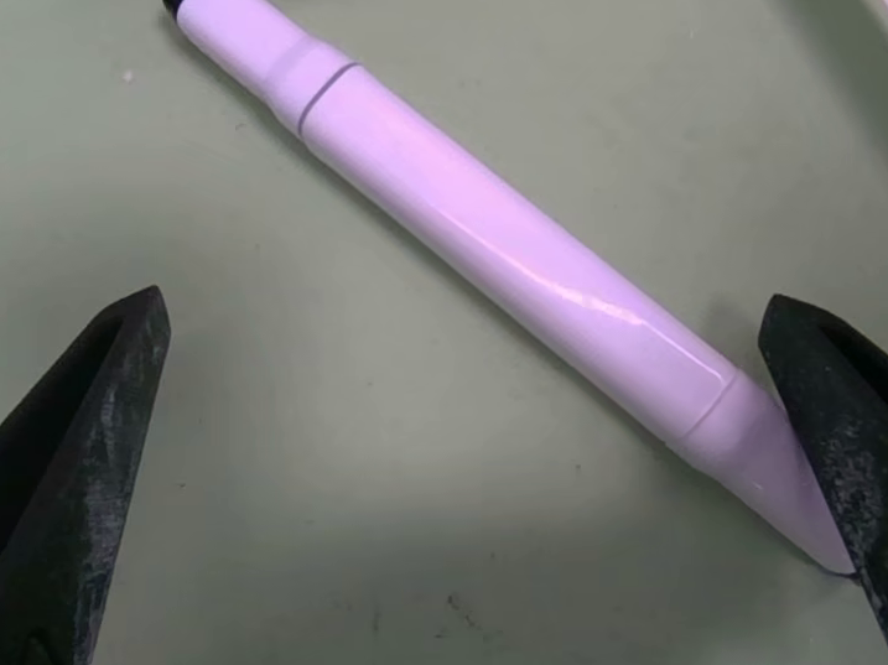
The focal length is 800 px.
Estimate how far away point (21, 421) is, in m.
0.089
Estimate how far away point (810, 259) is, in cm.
13.6
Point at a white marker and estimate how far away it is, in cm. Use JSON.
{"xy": [627, 344], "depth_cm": 12.2}
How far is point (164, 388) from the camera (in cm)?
14.0
